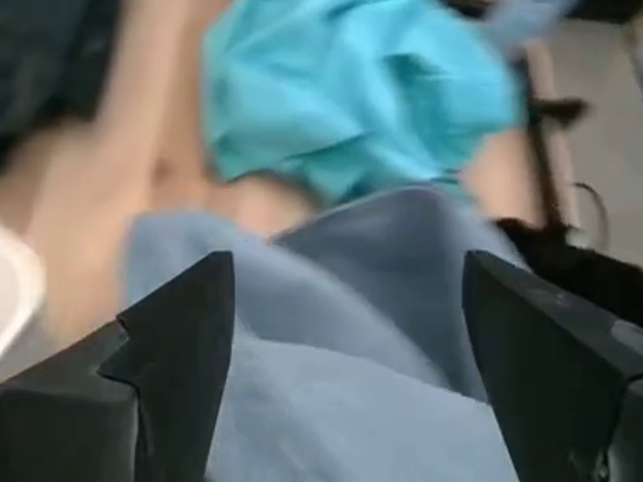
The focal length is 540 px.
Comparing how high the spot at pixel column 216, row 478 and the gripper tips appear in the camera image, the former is lower.
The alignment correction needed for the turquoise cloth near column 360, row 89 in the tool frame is 5 cm right and 4 cm down.
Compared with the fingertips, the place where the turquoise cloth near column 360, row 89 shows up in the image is higher.
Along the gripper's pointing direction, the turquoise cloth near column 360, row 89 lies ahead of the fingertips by 40 cm.
